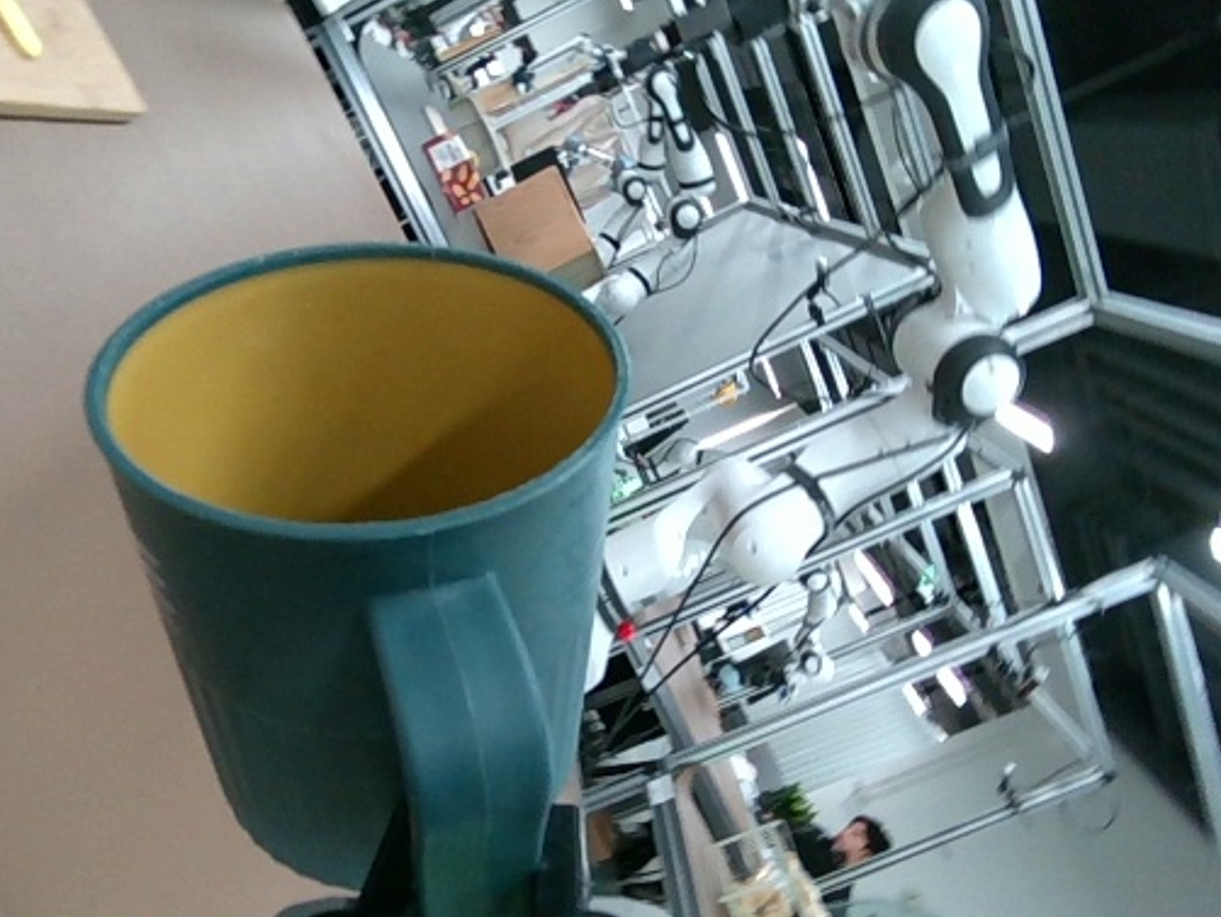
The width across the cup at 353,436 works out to 6.2 centimeters.
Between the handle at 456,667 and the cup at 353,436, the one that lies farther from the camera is the cup.
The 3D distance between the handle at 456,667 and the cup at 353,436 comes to 7.4 centimeters.
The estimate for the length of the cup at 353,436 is 10.6 centimeters.
